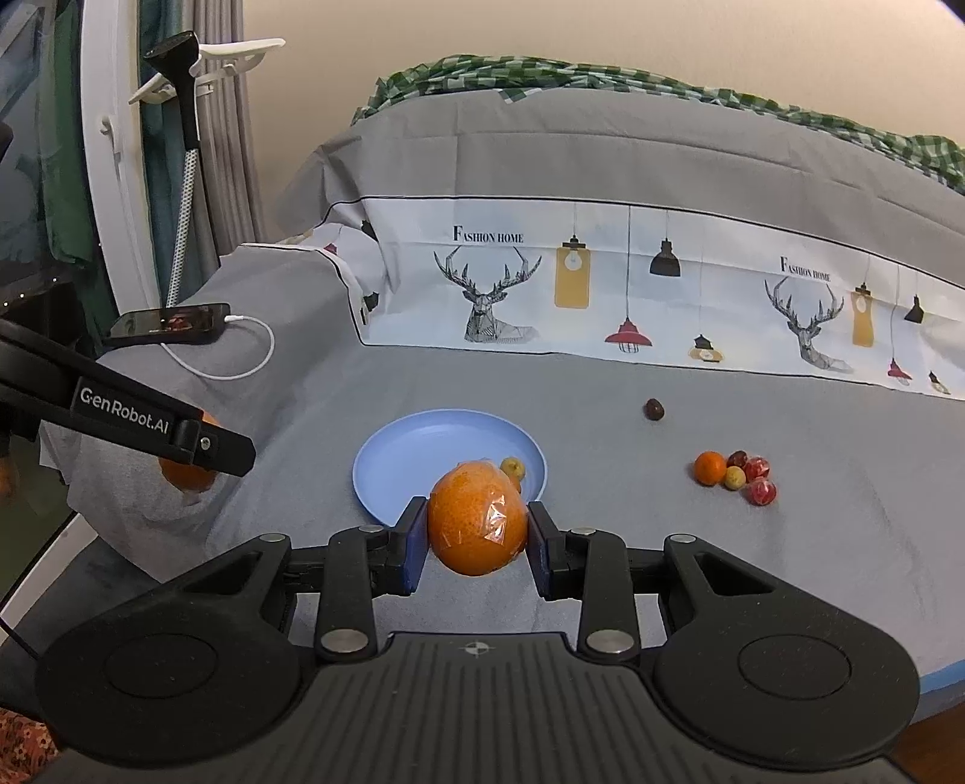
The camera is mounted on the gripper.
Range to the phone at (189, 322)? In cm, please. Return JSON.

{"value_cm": 42.6}

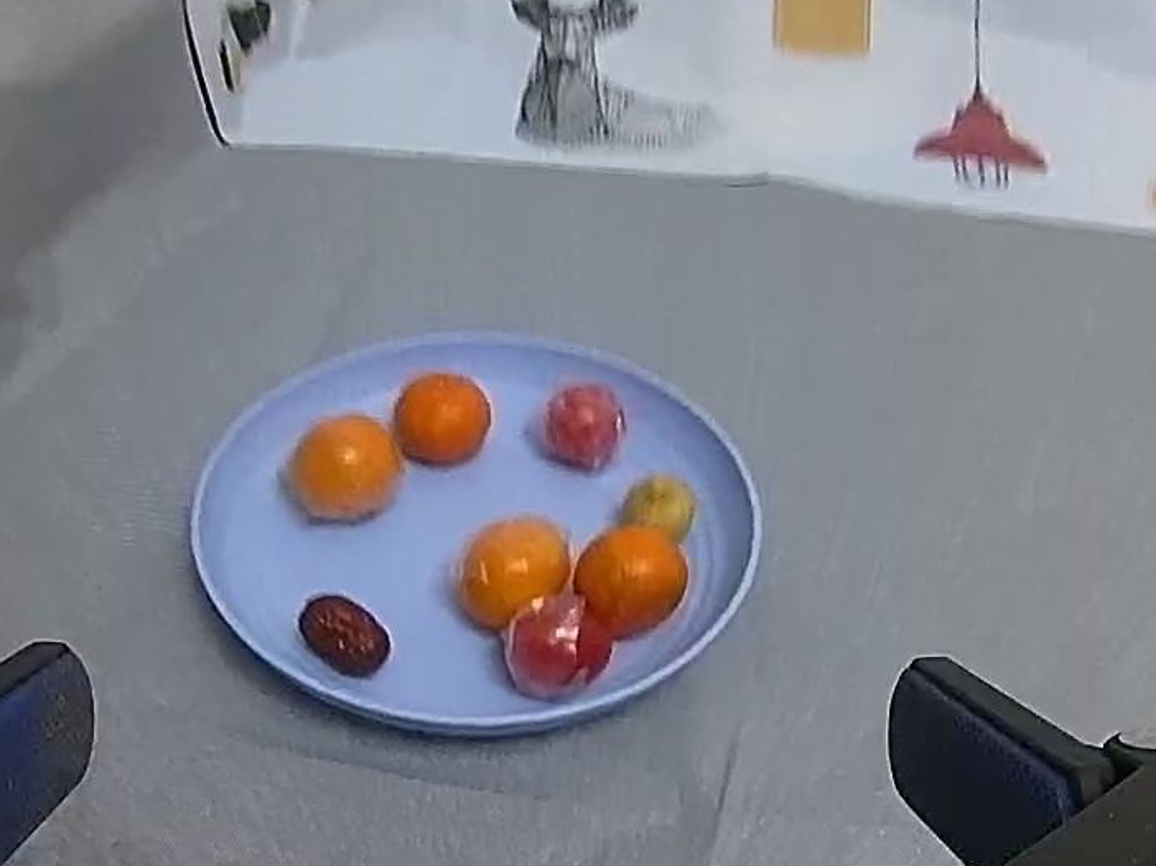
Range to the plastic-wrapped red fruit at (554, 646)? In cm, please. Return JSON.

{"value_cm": 37.2}

